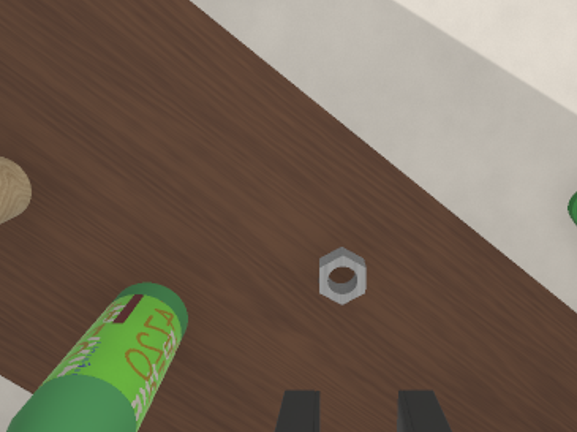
More than 240mm between the camera and the bottle at column 90, row 402? Answer in JSON.
Answer: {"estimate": false}
What's the depth to pixel column 5, row 209 in mm? Answer in JSON.
Answer: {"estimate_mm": 250}
Looking at this photo, what's the depth of the nut at column 342, row 288 in mm? Answer in JSON.
Answer: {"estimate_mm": 271}
Along the viewing direction, how far away is pixel column 495, row 163 in mm? Answer in JSON.
Answer: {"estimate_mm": 252}
which one is more distant pixel column 22, row 70 or pixel column 468, row 386
Answer in JSON.
Answer: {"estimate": "pixel column 468, row 386"}
How much distance separates the camera from pixel column 73, row 230 in mm? Answer in JSON.
Answer: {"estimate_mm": 275}
